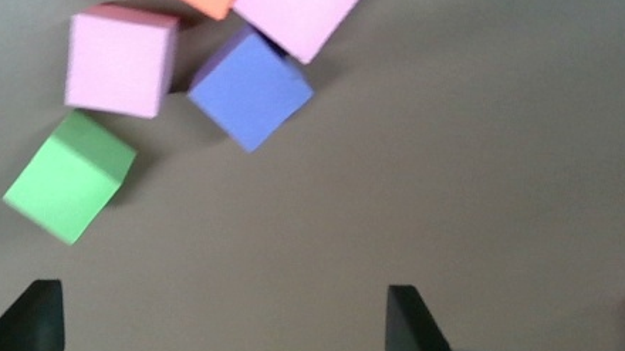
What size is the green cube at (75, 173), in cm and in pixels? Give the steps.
Physical span ≈ 8.4 cm
Edge pixels: (37, 223), (107, 131)
Apparent span = √((107 - 37)² + (223 - 131)²) = 116 px
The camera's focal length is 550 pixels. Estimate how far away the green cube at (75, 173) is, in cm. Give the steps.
Depth = focal length × physical span / apparent span = 550 × 8.4 / 116 = 39.8 cm
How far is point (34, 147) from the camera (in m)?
0.437
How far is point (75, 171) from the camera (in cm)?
37.9
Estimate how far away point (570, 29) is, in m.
0.423
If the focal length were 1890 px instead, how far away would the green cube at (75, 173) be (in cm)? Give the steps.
Depth = focal length × physical span / apparent span = 1890 × 8.4 / 116 = 136.9 cm
